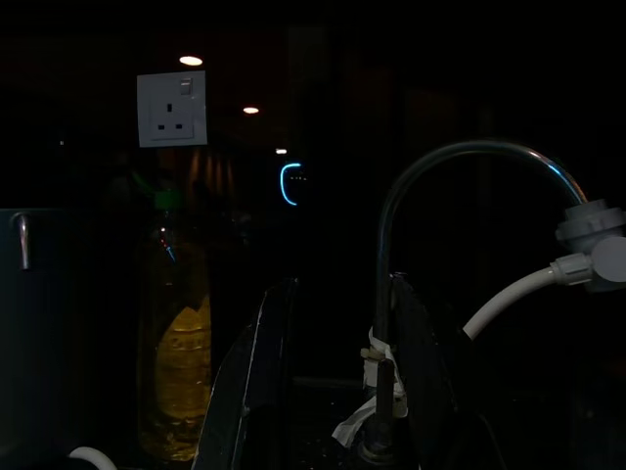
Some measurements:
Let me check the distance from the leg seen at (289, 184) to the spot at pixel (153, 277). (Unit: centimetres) I don't see the leg anywhere in the frame.
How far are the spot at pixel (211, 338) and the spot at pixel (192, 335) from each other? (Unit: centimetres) About 2.0 centimeters, straight-line.
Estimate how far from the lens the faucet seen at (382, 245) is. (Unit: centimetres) I'd estimate 36.5 centimeters.
